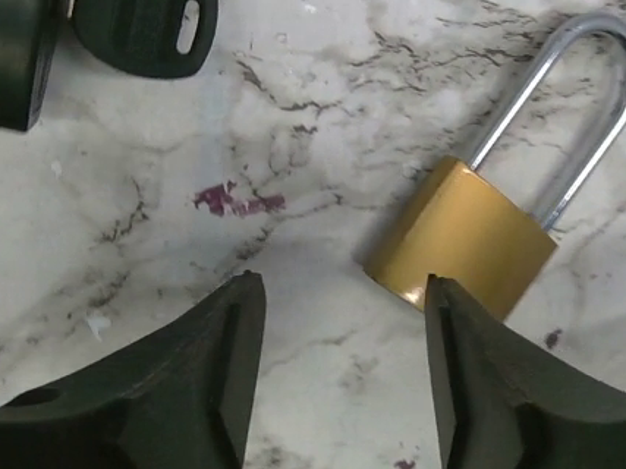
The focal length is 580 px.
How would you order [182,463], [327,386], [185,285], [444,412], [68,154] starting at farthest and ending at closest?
1. [327,386]
2. [185,285]
3. [68,154]
4. [444,412]
5. [182,463]

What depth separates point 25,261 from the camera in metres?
0.15

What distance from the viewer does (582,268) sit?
0.724 feet

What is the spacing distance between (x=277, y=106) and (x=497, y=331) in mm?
88

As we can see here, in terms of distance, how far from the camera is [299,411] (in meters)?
0.20

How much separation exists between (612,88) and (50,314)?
19.3 centimetres

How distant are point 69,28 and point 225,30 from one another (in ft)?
0.12

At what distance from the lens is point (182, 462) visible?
0.09 m

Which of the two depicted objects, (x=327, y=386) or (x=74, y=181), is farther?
(x=327, y=386)

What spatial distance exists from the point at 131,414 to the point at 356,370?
0.449 feet

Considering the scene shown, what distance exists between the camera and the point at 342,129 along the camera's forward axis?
0.17 metres

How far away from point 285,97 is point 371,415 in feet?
0.39

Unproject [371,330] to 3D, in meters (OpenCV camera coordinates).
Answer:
(0.020, 0.033, 0.196)

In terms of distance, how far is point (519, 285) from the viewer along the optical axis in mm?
191

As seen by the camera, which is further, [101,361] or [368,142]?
[368,142]

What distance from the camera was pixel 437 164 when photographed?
0.593ft

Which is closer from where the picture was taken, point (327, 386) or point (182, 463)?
point (182, 463)

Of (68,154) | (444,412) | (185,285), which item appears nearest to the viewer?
(444,412)

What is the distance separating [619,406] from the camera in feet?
0.22

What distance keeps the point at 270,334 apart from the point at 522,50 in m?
0.12

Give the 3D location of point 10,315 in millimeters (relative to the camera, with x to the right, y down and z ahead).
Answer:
(-77, 21, 155)

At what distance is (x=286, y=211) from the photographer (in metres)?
0.17

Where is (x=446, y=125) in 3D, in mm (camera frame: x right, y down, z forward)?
(42, -34, 177)
